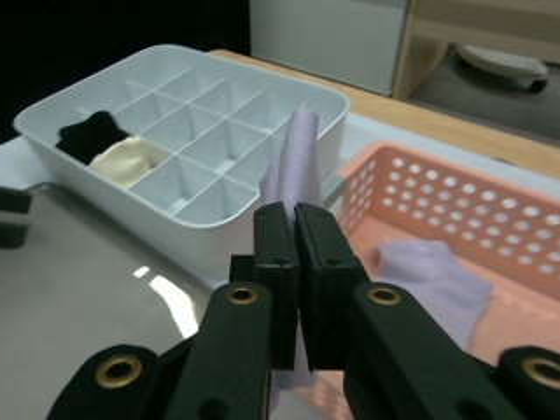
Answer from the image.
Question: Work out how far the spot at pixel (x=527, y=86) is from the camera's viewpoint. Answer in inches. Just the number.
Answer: 66.6

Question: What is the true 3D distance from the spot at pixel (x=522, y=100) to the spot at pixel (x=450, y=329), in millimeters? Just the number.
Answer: 1674

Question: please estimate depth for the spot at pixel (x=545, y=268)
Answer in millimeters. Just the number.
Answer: 313

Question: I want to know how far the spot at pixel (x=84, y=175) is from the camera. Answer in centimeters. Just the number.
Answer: 34.7

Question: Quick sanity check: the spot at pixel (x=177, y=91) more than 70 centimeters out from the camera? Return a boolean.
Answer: false

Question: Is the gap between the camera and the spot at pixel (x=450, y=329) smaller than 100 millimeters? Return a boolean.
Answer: false

